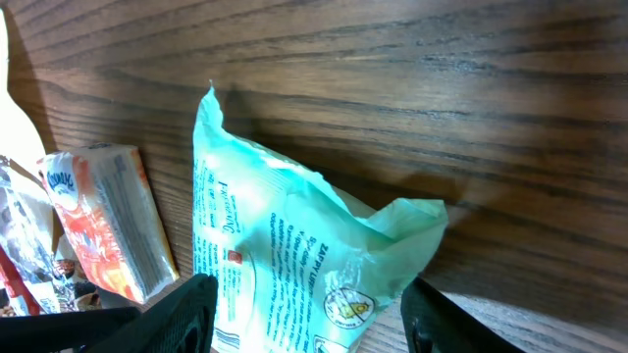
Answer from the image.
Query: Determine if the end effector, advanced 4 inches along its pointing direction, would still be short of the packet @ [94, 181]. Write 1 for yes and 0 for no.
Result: 0
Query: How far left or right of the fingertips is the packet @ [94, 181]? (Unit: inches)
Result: left 3.6 inches
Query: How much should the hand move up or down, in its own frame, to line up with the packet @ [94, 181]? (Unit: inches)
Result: up 0.5 inches
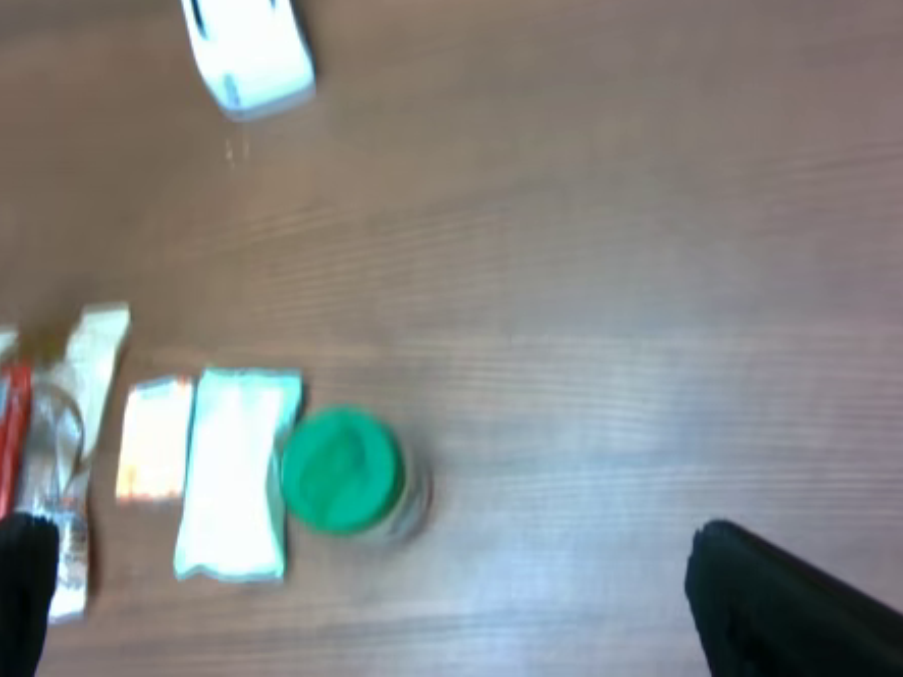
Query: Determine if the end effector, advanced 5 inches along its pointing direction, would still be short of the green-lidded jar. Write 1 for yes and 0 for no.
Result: 1
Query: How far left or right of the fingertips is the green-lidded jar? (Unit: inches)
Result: left 0.5 inches
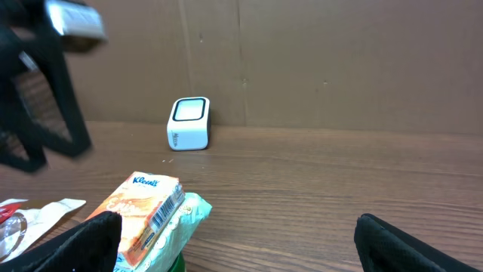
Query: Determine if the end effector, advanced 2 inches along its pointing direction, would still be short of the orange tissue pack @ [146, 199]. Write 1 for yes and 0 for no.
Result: 1
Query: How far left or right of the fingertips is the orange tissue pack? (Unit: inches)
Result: left 3.0 inches
